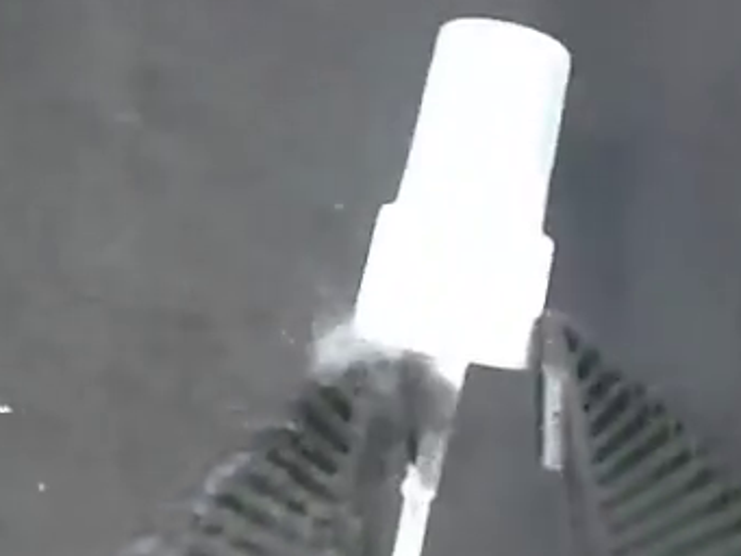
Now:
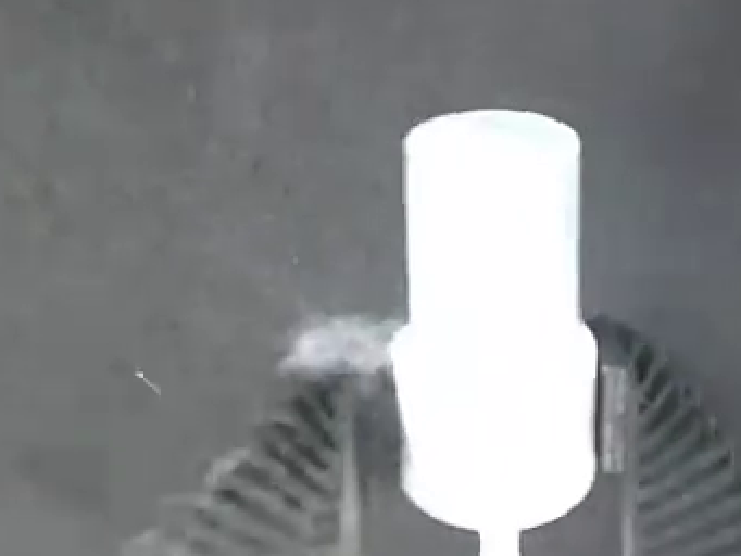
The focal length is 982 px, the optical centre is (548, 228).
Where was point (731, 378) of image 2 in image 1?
[679, 338]
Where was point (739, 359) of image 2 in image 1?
[687, 315]
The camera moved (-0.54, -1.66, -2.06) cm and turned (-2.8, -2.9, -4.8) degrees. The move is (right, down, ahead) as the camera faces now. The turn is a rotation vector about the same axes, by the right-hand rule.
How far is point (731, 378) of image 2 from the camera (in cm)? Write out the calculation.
Same point in image 1: (679, 338)
Lens distortion: small
Corrected for the turn = (679, 338) rotated by (2.8, 2.9, 4.8) degrees = (721, 303)
Parallax in y = 303 - 378 = -75 px
Pixels from centre = 303 - 228 = 75 px
Depth = (focal length * move down - pixels from centre * move ahead) / parallax = (982 * (-1.66) - 75 * (-2.06)) / (-75) = (-1630.12 - (-154.5)) / (-75) = -1475.62 / (-75) = 19.7 cm
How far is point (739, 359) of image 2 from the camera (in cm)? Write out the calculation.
Same point in image 1: (687, 315)
Lens distortion: small
Corrected for the turn = (687, 315) rotated by (2.8, 2.9, 4.8) degrees = (732, 281)
Parallax in y = 281 - 359 = -78 px
Pixels from centre = 281 - 228 = 53 px
Depth = (focal length * move down - pixels from centre * move ahead) / parallax = (982 * (-1.66) - 53 * (-2.06)) / (-78) = (-1630.12 - (-109.18)) / (-78) = -1520.94 / (-78) = 19.5 cm
